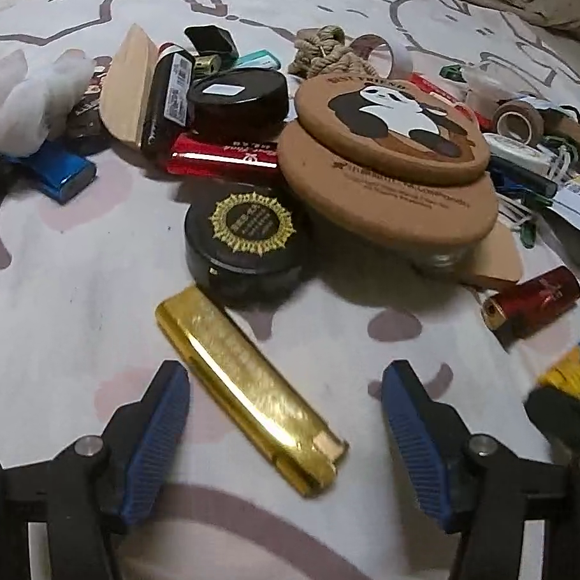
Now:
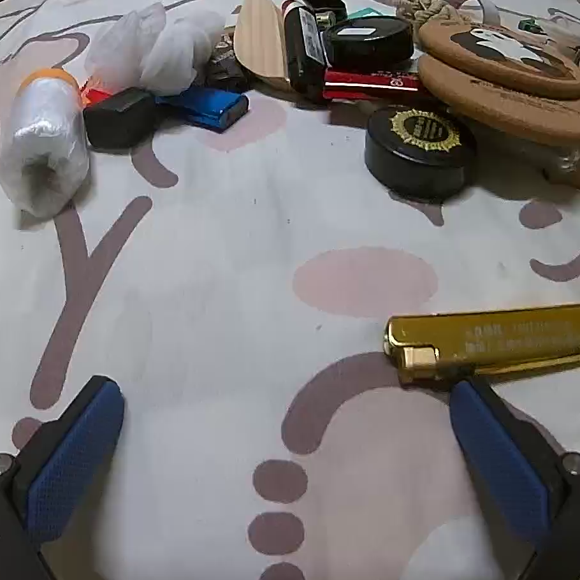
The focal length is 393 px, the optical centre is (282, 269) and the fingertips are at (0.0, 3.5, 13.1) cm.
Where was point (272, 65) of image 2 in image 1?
[128, 124]
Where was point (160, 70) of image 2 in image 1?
[7, 132]
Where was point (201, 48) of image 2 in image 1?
[61, 100]
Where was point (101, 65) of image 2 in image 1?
out of view
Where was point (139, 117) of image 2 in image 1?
out of view
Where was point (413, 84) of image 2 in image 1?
[270, 160]
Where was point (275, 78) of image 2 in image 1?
[127, 141]
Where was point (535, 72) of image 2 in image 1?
[419, 153]
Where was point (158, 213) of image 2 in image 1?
out of view
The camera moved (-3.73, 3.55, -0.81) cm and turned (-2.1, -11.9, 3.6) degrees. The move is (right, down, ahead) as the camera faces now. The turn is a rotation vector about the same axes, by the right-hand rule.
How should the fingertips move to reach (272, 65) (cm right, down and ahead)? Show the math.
In image 1: (128, 124)
Lens distortion: too large to triangulate
Depth ≈ 18.9 cm
Right of the camera ≈ -0.5 cm
Down from the camera ≈ -10.9 cm
From the fingertips = (right, down, depth) - fingertips = (-0.5, -10.9, 18.9) - (0.0, 3.5, 13.1) = (-0.5, -14.4, 5.8) cm
Between the fingers? no
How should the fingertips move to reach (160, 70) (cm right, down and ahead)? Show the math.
In image 1: (7, 132)
Lens distortion: noticeable, but triangulation still works here
Corrected for the turn = (7, 132) rotated by (2.1, 11.9, -3.6) degrees = (105, 145)
Shift in y = 145 - 70 = 75 px
Pixels from centre = 145 - 269 = -124 px
Depth = (focal length · move down - pixels from centre · move ahead) / shift = (393 · 3.55 - (-124) · (-0.81)) / 75 = (1395.15 - 100.44) / 75 = 1294.71 / 75 = 17.3 cm
Right of the camera ≈ -6.1 cm
Down from the camera ≈ -10.0 cm
From the fingertips = (right, down, depth) - fingertips = (-6.1, -10.0, 17.3) - (0.0, 3.5, 13.1) = (-6.1, -13.5, 4.2) cm
Between the fingers? no
